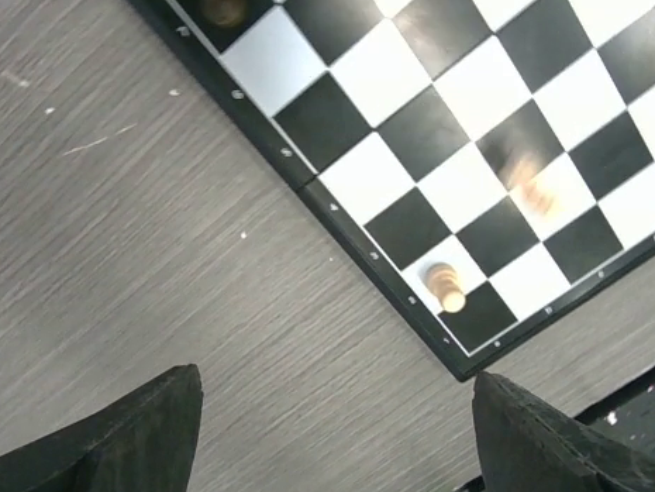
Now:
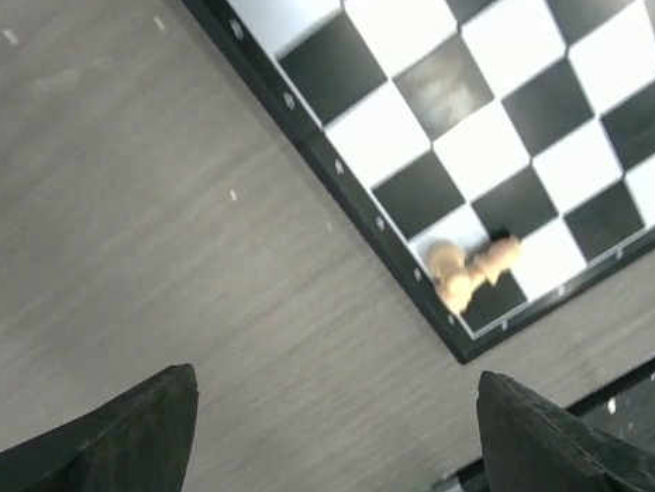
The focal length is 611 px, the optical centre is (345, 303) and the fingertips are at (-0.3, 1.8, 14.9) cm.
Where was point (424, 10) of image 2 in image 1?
[400, 69]
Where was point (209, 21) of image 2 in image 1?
[215, 91]
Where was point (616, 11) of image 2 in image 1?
[575, 59]
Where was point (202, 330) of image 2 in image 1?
[222, 357]
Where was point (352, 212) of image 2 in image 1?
[349, 247]
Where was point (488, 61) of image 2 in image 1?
[460, 109]
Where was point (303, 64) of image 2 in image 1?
[297, 120]
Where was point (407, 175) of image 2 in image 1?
[396, 211]
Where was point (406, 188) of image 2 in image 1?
[396, 223]
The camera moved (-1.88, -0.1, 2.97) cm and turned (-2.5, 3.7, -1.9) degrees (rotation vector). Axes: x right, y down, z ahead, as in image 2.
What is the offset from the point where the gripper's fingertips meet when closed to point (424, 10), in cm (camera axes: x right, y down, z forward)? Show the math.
Same point in image 1: (400, 69)
Lens distortion: small
With the camera's turn undone = (400, 69) rotated by (2.5, -3.7, 1.9) degrees = (369, 40)
Parallax in x = 369 - 424 = -55 px
Pixels from centre = 369 - 345 = 24 px
Depth = (focal length * move right - pixels from centre * move ahead) / parallax = (611 * (-1.88) - 24 * 2.97) / (-55) = (-1148.68 - 71.28) / (-55) = -1219.96 / (-55) = 22.2 cm
Right of the camera = (x - centre x) * depth / focal length = (424 - 345) * 22.2 / 611 = 2.9 cm
Down from the camera = (y - centre y) * depth / focal length = (10 - 303) * 22.2 / 611 = -10.6 cm
From the fingertips = (right, down, depth) - fingertips = (2.9, -10.6, 22.2) - (-0.3, 1.8, 14.9) = (3.2, -12.4, 7.3) cm
Between the fingers? no
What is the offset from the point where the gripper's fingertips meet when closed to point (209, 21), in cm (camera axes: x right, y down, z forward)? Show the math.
Same point in image 1: (215, 91)
Lens distortion: small
With the camera's turn undone = (215, 91) rotated by (2.5, -3.7, 1.9) degrees = (178, 52)
Parallax in x = 178 - 209 = -31 px
Pixels from centre = 178 - 345 = -167 px
Depth = (focal length * move right - pixels from centre * move ahead) / parallax = (611 * (-1.88) - (-167) * 2.97) / (-31) = (-1148.68 - (-495.99)) / (-31) = -652.69 / (-31) = 21.1 cm
Right of the camera = (x - centre x) * depth / focal length = (209 - 345) * 21.1 / 611 = -4.7 cm
Down from the camera = (y - centre y) * depth / focal length = (21 - 303) * 21.1 / 611 = -9.7 cm
From the fingertips = (right, down, depth) - fingertips = (-4.7, -9.7, 21.1) - (-0.3, 1.8, 14.9) = (-4.4, -11.5, 6.2) cm
Between the fingers? no
